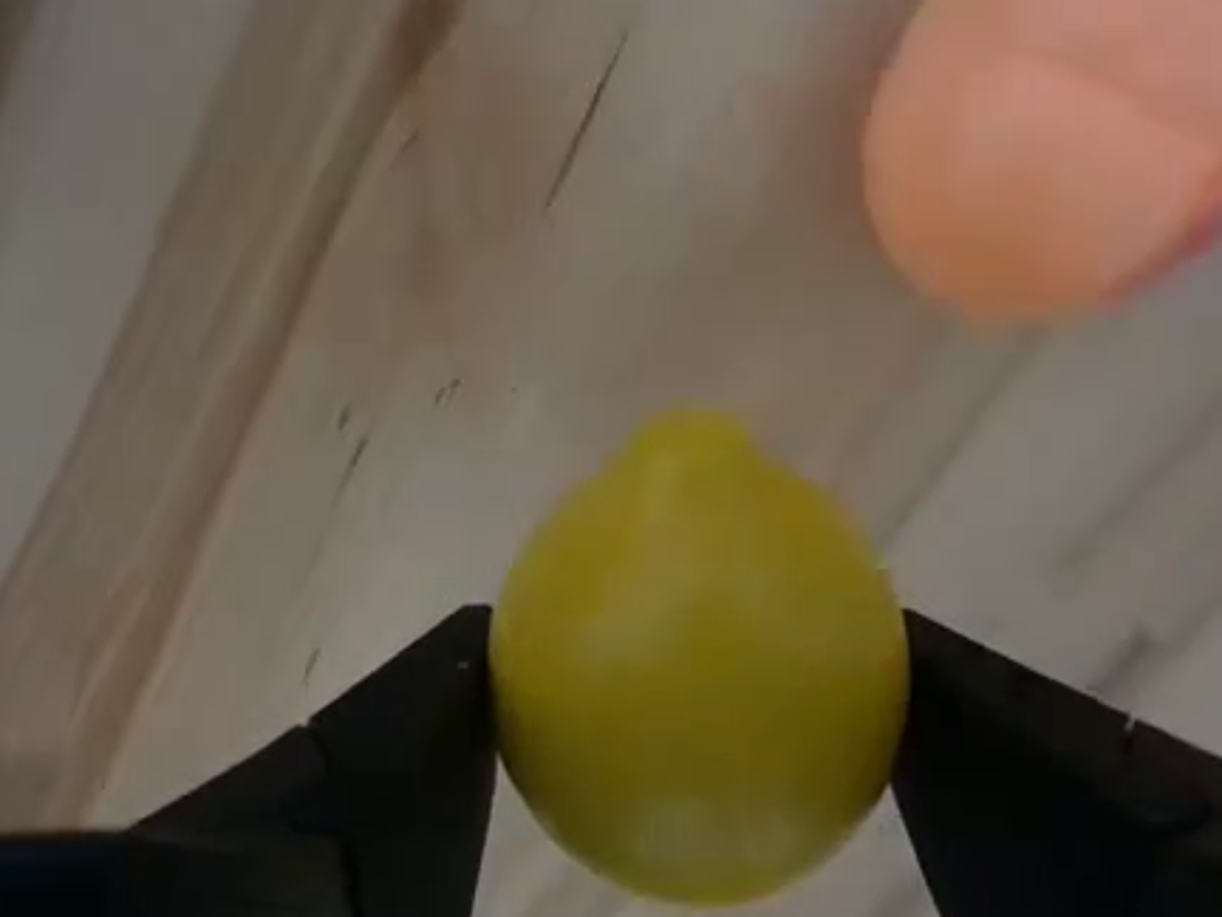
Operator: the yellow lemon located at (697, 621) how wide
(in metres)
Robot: Probably around 0.042 metres.
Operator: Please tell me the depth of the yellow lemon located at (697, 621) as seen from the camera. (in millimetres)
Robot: About 82 millimetres.
